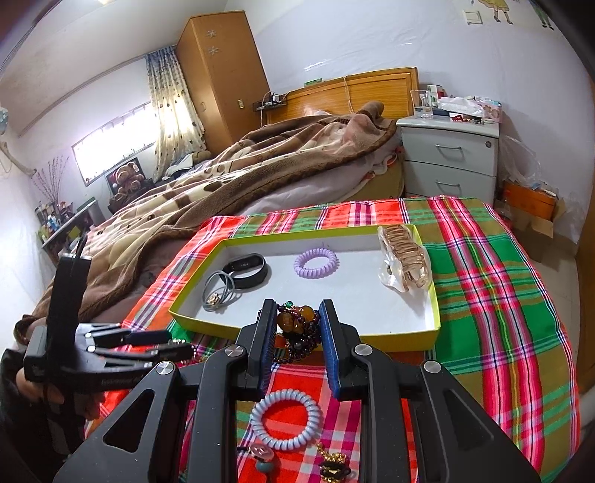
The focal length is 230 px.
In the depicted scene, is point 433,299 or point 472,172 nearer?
point 433,299

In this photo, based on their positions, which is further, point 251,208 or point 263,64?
point 263,64

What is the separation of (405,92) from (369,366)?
1.299 m

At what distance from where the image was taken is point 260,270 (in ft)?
0.917

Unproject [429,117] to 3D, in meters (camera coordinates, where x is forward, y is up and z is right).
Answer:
(0.643, 0.495, 0.501)

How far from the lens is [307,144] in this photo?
101.3cm

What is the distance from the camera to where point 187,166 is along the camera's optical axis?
210.6 centimetres

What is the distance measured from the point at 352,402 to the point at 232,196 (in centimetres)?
56.8

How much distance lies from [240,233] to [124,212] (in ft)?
4.459

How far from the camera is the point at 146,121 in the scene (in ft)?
6.144

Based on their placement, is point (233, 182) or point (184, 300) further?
point (233, 182)

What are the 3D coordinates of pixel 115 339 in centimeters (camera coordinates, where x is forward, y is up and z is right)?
(17.6, -9.6, -19.4)

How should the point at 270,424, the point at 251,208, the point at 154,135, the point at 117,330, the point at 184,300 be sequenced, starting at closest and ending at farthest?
the point at 270,424
the point at 117,330
the point at 184,300
the point at 251,208
the point at 154,135

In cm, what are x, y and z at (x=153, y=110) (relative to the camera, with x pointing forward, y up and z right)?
(184.0, 155.3, -159.2)

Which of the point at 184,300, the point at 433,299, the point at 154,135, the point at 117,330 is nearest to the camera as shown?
the point at 433,299

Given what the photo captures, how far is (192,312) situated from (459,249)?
1.137ft

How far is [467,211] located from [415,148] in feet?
1.858

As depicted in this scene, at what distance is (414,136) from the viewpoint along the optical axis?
0.689m

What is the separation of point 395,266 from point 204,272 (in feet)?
0.797

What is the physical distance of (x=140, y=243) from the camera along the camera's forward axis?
63.2 centimetres

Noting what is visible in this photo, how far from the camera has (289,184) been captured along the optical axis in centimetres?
61.8

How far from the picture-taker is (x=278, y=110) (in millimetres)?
1755

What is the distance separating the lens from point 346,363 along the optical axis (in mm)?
69
